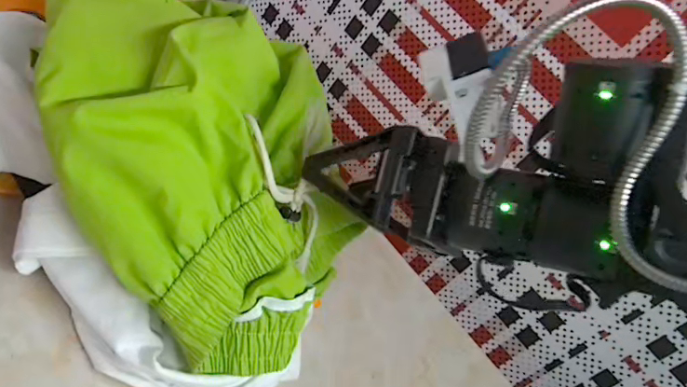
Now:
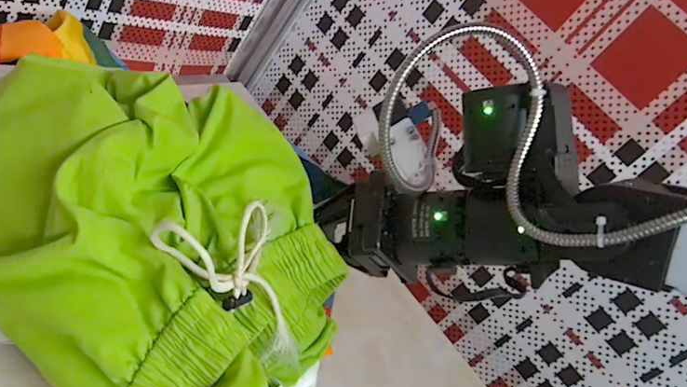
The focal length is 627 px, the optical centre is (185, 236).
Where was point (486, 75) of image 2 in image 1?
[464, 17]
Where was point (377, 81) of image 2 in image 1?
[353, 28]
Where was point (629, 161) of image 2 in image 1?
hidden
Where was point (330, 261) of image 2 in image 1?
moved
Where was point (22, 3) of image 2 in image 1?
out of view
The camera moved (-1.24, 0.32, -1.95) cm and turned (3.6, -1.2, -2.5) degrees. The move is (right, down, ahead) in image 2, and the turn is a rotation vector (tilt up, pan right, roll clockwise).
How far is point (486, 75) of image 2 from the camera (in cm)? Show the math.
In image 1: (464, 17)
Lens distortion: small, but non-square pixels can throw off triangulation
Depth ≈ 72.6 cm
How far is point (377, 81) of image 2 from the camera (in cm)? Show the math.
In image 1: (353, 28)
Lens distortion: small, but non-square pixels can throw off triangulation
Depth ≈ 81.8 cm
